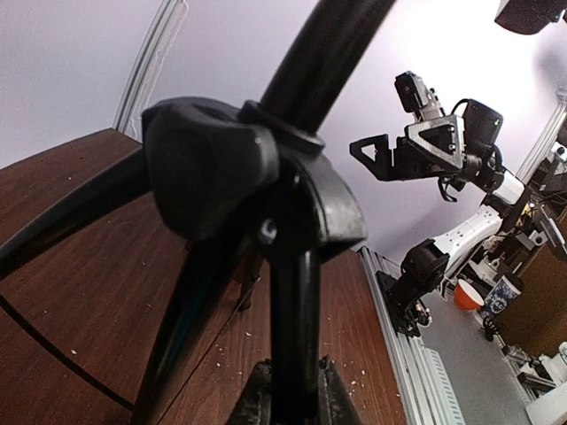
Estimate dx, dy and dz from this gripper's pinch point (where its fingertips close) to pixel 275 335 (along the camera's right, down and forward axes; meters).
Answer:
(-0.005, -0.026, -0.027)

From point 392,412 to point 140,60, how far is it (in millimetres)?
850

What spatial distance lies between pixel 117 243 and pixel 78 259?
0.216 ft

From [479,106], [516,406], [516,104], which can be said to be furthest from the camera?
[516,104]

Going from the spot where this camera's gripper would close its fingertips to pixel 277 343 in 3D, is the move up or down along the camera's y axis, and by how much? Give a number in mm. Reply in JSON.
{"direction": "up", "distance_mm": 24}

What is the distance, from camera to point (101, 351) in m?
0.224

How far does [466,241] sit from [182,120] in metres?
0.625

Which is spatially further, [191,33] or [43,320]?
[191,33]

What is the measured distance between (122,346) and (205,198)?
0.272 m

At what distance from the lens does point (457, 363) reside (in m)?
0.515

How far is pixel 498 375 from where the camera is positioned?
54.9 cm

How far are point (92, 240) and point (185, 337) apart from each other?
339 mm

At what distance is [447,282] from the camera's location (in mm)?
825

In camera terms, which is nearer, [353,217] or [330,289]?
[353,217]

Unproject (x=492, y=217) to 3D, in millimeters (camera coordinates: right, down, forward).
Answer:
(443, -9, 559)

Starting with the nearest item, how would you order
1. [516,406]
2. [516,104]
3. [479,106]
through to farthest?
[479,106]
[516,406]
[516,104]

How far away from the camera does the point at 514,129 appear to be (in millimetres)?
635

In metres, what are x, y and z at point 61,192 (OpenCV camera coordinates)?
(-0.346, -0.043, 0.354)

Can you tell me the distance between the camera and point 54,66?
32.8cm

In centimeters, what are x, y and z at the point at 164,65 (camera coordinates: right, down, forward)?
(-31.1, -38.0, 61.2)

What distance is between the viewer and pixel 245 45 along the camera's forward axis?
23.38 inches

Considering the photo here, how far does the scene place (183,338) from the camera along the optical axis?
3.01 inches

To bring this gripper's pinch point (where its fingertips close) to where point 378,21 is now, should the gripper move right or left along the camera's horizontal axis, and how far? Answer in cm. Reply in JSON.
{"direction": "right", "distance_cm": 1.8}

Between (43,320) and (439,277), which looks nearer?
(43,320)

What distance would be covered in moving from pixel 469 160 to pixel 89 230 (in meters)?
0.534

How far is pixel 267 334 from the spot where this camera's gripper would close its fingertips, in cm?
28.9

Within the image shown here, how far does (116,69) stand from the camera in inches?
20.15
